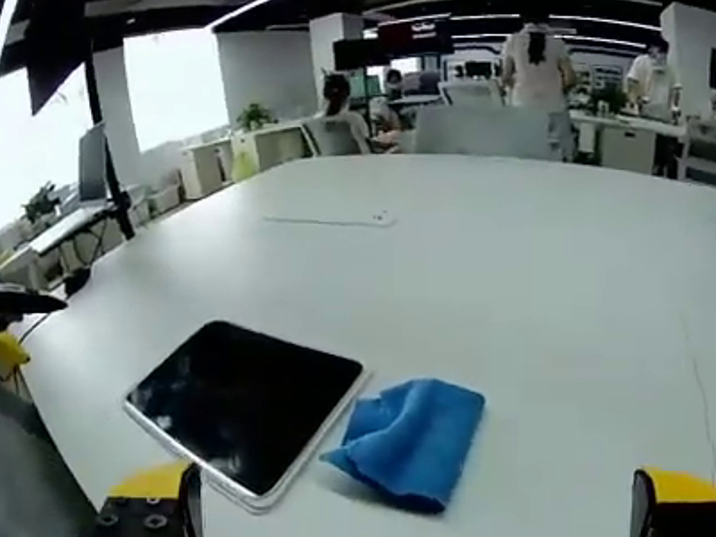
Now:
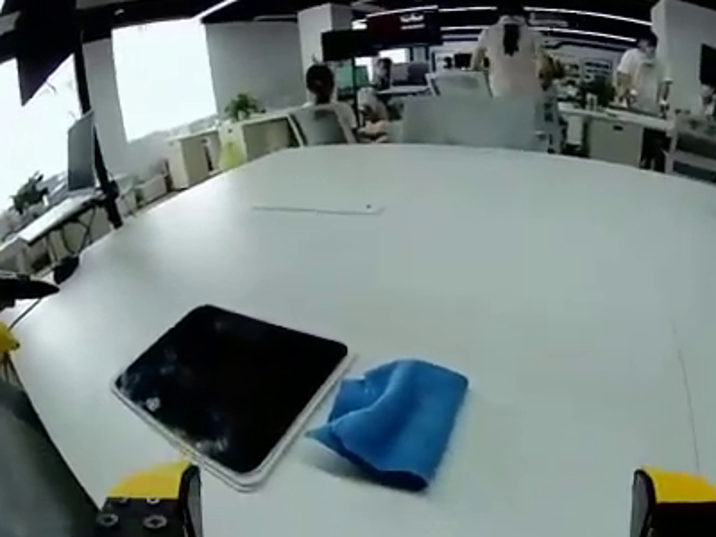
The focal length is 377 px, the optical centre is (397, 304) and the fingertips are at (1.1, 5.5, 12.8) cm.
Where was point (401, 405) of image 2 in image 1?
[417, 426]
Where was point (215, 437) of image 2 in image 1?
[228, 456]
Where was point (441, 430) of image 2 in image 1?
[455, 451]
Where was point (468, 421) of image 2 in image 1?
[483, 441]
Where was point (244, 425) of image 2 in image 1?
[257, 444]
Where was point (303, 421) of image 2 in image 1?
[317, 442]
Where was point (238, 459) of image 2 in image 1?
[251, 479]
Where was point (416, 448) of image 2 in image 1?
[430, 469]
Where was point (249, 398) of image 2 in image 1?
[262, 416]
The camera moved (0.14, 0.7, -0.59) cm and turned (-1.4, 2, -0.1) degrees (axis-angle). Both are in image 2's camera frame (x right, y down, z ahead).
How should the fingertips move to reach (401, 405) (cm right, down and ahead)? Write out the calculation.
Match in image 1: (417, 426)
Lens distortion: too large to triangulate
Depth by eye ≈ 25.8 cm
Right of the camera ≈ 0.3 cm
Down from the camera ≈ 7.1 cm
Offset = (right, down, depth) − fingertips = (0.3, 7.1, 25.8) − (1.1, 5.5, 12.8) = (-0.8, 1.6, 13.0) cm
Would the fingertips close on that exact spot? no
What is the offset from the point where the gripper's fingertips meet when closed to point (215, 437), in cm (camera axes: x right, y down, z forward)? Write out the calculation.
Match in image 1: (228, 456)
Lens distortion: too large to triangulate
Depth by eye ≈ 26.3 cm
Right of the camera ≈ -14.5 cm
Down from the camera ≈ 10.7 cm
Offset = (right, down, depth) − fingertips = (-14.5, 10.7, 26.3) − (1.1, 5.5, 12.8) = (-15.6, 5.2, 13.5) cm
Would the fingertips close on that exact spot? no
